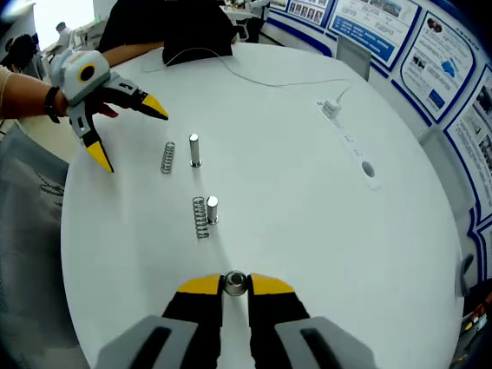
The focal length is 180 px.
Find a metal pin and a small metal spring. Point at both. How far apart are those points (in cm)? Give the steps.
Metal pin: pixel (194, 143), depth ≈ 22.6 cm
Small metal spring: pixel (199, 203), depth ≈ 24.3 cm
Difference in the image plane ≈ 7.8 cm
Depth difference = 24.3 - 22.6 = 1.7 cm
Straight-line distance = sqrt(difference in the image plane^2 + depth difference^2) = sqrt(7.8^2 + 1.7^2) = 8.0 cm
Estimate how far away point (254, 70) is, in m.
0.454
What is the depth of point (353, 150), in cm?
34.4
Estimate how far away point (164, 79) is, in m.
0.388
